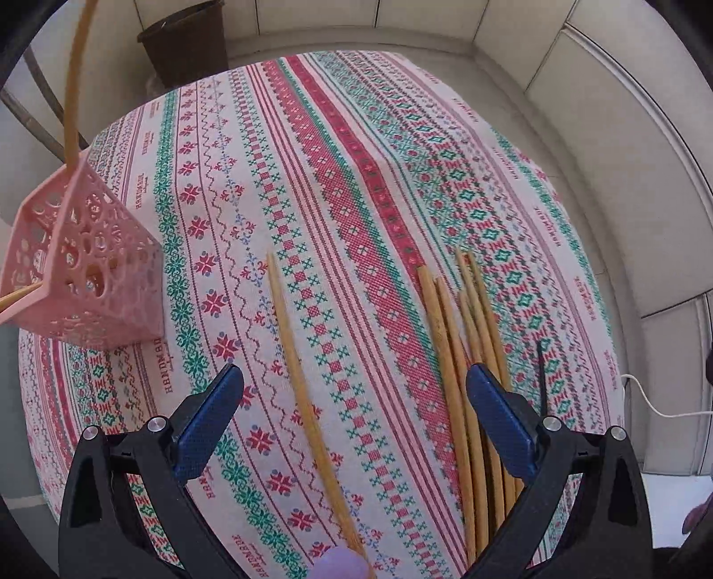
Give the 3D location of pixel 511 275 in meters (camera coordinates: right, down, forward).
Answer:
(0.112, -0.011, 0.176)

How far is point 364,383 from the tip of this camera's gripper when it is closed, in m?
0.024

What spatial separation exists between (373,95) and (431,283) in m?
0.193

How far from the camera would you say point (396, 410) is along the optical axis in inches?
5.63

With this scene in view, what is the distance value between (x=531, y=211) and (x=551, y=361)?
0.416ft

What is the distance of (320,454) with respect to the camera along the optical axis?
133 mm

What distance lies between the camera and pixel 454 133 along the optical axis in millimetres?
203

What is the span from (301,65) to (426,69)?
750 mm

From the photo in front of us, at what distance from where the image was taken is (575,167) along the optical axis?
52.7 cm

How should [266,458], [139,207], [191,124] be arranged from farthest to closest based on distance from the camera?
[191,124] > [139,207] > [266,458]

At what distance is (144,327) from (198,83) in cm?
28.8

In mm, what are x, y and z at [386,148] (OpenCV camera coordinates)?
(23, -109, 189)

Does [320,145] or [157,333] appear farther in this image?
[320,145]

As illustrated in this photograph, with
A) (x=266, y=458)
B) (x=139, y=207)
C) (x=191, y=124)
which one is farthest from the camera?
(x=191, y=124)

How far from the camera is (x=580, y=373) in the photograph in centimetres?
15.6

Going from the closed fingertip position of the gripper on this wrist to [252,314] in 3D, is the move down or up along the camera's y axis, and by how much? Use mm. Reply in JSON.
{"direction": "up", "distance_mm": 21}

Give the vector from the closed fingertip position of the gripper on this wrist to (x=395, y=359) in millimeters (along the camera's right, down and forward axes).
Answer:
(22, 4, 22)

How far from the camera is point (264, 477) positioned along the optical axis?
125 mm

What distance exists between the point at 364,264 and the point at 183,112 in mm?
248

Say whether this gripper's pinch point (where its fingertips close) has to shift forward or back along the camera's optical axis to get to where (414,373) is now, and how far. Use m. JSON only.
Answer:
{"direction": "forward", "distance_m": 0.020}

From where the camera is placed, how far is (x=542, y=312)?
0.169 m

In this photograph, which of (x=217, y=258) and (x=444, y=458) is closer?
(x=444, y=458)

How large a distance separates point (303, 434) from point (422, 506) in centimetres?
8.7

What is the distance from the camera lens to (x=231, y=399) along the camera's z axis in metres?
0.095

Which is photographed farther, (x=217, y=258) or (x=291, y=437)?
(x=217, y=258)

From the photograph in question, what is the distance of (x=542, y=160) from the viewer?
602 mm

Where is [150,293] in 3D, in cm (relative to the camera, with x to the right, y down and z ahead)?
(-12.9, 0.2, 13.6)
